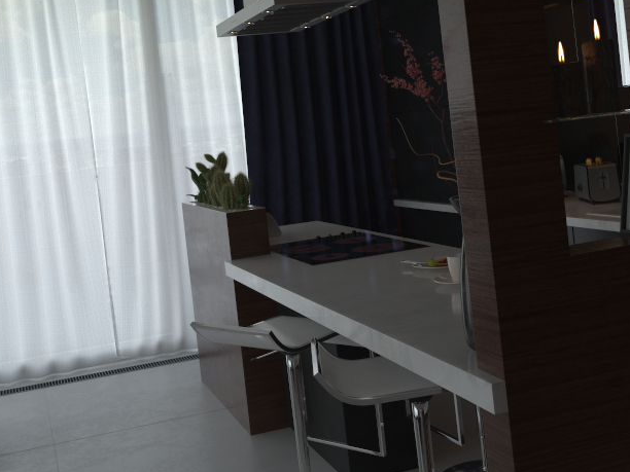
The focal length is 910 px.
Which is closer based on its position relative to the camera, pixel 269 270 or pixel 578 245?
pixel 578 245

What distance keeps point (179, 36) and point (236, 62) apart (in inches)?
15.3

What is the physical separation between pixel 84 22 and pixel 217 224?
1981 mm

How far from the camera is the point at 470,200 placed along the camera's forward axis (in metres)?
1.82

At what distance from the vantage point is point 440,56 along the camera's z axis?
5.08 metres

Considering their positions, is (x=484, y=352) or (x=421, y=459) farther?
(x=421, y=459)

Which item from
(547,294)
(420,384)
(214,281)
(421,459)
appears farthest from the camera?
(214,281)

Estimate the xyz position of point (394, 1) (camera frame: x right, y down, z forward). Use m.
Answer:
(0.50, -1.46, 5.53)

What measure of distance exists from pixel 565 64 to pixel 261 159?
12.9 feet

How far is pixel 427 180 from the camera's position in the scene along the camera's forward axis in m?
5.48

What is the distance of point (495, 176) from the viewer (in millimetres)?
1766

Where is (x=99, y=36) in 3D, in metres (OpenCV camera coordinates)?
(-1.30, -1.20, 5.37)

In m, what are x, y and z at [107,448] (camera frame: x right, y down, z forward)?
(-0.90, 0.91, 4.06)

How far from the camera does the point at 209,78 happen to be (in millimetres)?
5626

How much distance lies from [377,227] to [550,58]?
4.18 m

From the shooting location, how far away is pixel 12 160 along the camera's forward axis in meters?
5.24

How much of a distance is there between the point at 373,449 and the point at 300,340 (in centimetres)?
52

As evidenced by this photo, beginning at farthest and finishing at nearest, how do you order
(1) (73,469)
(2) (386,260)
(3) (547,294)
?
(1) (73,469), (2) (386,260), (3) (547,294)

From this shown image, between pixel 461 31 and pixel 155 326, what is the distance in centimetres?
420

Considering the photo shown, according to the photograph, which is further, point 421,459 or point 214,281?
point 214,281

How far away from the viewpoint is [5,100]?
5193mm

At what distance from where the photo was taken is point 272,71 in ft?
18.5

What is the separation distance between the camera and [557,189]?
1.81 metres
